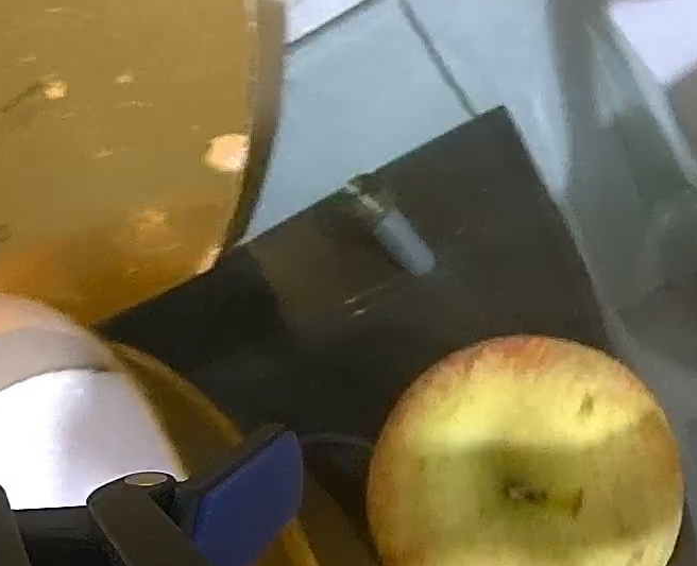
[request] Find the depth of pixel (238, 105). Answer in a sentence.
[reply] From the viewpoint of this photo, pixel (238, 105) is 29.0 cm away.
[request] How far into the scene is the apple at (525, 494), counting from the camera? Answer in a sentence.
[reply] The image puts the apple at (525, 494) at a depth of 15.8 cm.
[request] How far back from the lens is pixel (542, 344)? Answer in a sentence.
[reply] The distance from the camera to pixel (542, 344) is 16.9 cm.
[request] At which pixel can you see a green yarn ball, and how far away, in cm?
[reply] I can't tell, because I don't see any green yarn ball.
